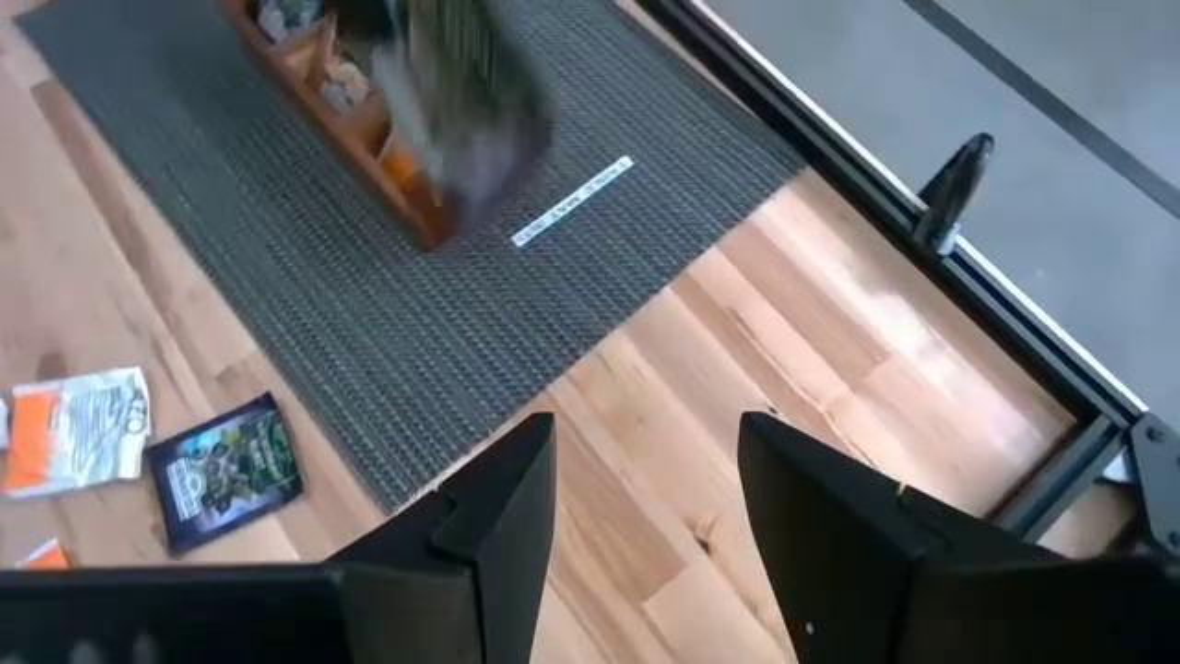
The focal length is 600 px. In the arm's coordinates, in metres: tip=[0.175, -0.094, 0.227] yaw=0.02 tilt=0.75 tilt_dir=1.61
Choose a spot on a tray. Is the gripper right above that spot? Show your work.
Tray: at (353, 117)
Spot straight below the gripper: (624, 529)
Offset right in the image ≈ -0.165 m
Offset up in the image ≈ 0.237 m
Image right, in the arm's axes = (cos(yaw), sin(yaw)) = (cos(0.02), sin(0.02)) = (1.000, 0.020)
Image up, in the arm's axes = (-sin(yaw), cos(yaw)) = (-0.020, 1.000)
Move = offset right × image right + offset up × image up = -0.165 × (1.000, 0.020) + 0.237 × (-0.020, 1.000) = (-0.170, 0.234) m
Target = tip + move = (0.175, -0.094) + (-0.170, 0.234) = (0.005, 0.140) m
Distance to move = √((-0.170)² + 0.234²) = 0.289 m
Lined up (within 0.02 m)? 0.289 ≥ 0.02, so no
